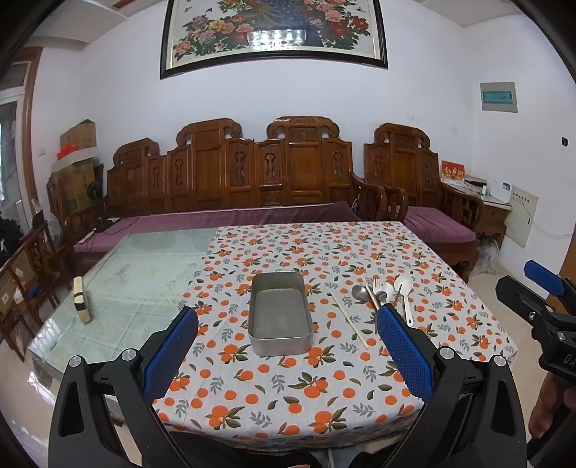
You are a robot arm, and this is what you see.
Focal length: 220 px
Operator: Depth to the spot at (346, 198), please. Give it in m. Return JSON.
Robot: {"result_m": 1.5}
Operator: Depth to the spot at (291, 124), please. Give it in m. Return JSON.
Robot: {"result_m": 1.4}
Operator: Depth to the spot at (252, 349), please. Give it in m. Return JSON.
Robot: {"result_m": 0.4}
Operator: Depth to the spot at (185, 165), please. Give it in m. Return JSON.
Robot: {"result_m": 1.5}
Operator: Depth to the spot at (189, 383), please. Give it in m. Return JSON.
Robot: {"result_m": 0.3}
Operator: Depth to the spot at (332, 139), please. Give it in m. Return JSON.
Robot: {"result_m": 1.5}
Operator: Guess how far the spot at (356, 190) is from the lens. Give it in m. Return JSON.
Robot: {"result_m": 1.5}
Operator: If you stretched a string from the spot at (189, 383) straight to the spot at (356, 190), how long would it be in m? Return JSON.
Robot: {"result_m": 1.5}
